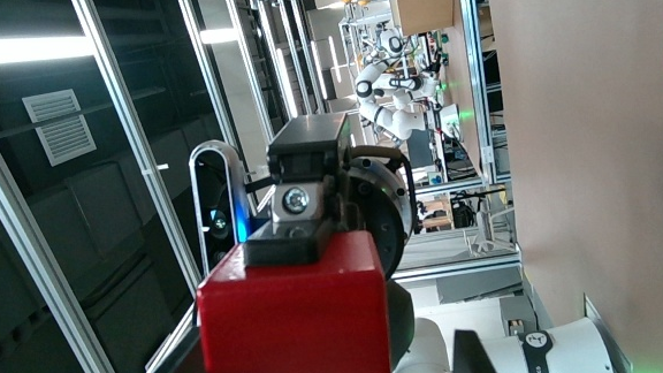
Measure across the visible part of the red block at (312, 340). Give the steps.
Real span ≈ 5.4 cm
Edge pixels: (203, 351), (387, 334)
Span in pixels = √((387 - 203)² + (351 - 334)²) = 185 px
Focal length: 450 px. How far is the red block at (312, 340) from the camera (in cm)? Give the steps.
Depth = focal length × real span / span in pixels = 450 × 5.4 / 185 = 13.1 cm
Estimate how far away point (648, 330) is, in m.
0.620
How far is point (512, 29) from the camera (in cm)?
106.2
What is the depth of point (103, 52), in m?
1.293
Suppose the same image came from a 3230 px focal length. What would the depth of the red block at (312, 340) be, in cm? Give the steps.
Depth = focal length × real span / span in pixels = 3230 × 5.4 / 185 = 94.3 cm
